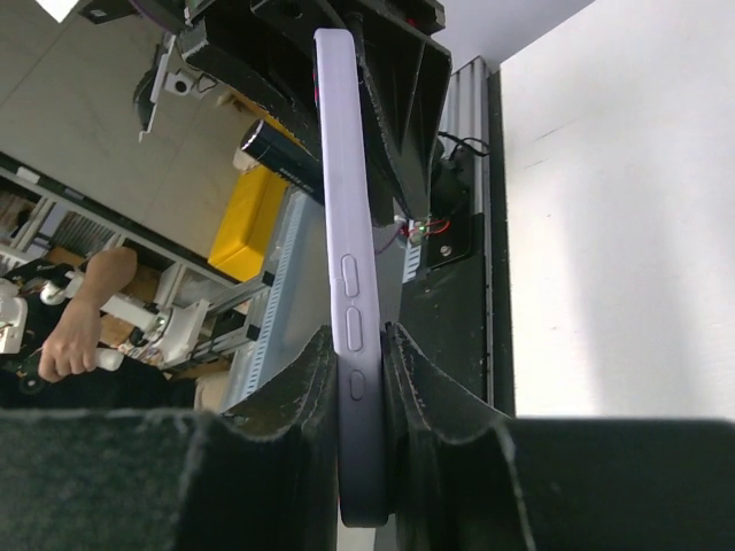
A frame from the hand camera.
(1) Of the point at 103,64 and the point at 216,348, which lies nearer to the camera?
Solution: The closer one is the point at 216,348.
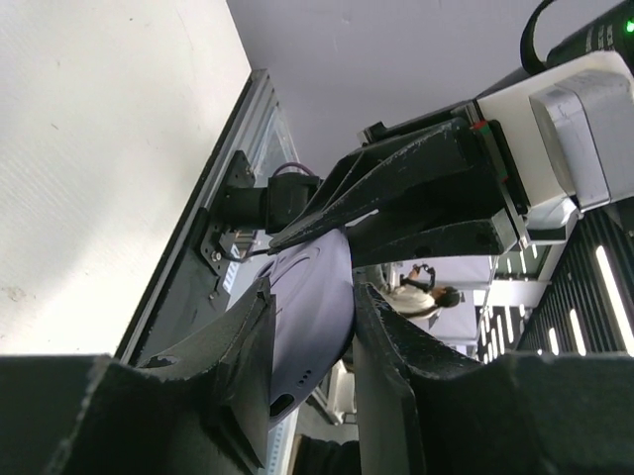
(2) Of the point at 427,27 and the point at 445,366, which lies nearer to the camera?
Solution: The closer one is the point at 445,366.
